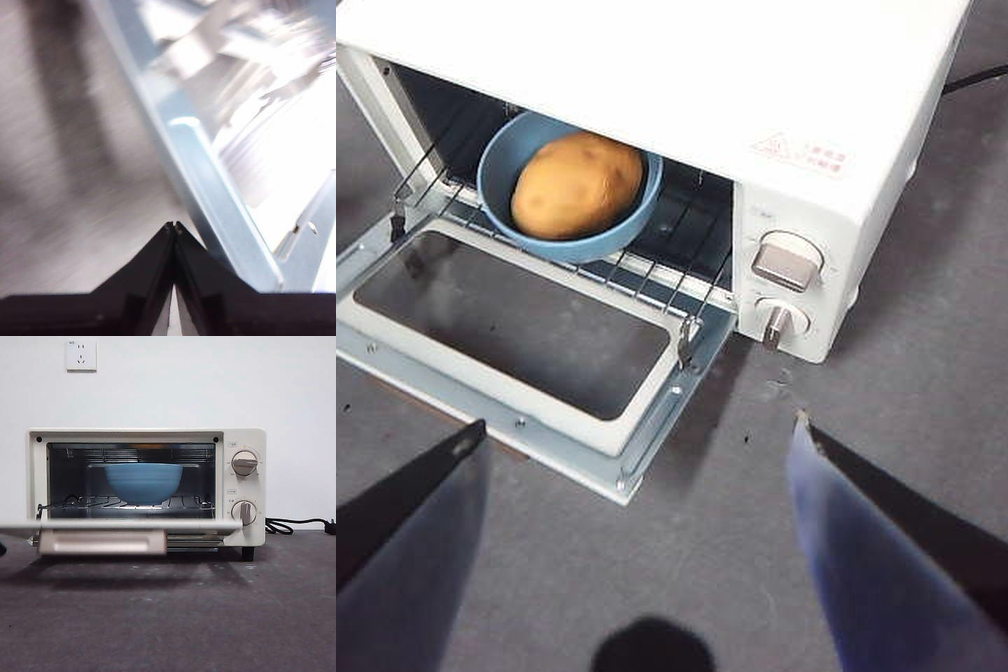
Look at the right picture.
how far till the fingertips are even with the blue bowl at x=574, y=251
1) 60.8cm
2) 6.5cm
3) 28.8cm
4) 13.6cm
3)
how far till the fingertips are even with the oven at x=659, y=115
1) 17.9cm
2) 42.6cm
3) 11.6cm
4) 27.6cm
4)
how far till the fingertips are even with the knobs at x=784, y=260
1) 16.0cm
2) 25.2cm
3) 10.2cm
2)
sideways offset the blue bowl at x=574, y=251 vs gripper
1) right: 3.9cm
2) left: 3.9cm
2)
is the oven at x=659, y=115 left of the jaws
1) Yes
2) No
2)
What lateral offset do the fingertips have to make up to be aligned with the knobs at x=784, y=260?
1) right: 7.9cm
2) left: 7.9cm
1)
